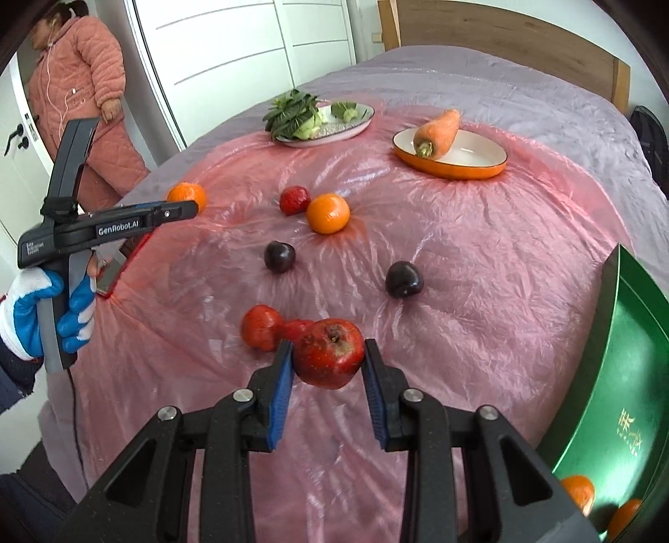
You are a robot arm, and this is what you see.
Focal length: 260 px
Between the spot at <350, 385> and the spot at <455, 90>, the one more in the foreground is the spot at <350, 385>.
The real-world distance between the spot at <455, 90> and the spot at <350, 385> is approximately 31.3 inches.
Between the spot at <389, 455> and the spot at <318, 403>, the lens is nearest to the spot at <389, 455>.
Between the spot at <377, 496> and the spot at <359, 412>, the nearer to the camera turns out to be the spot at <377, 496>.
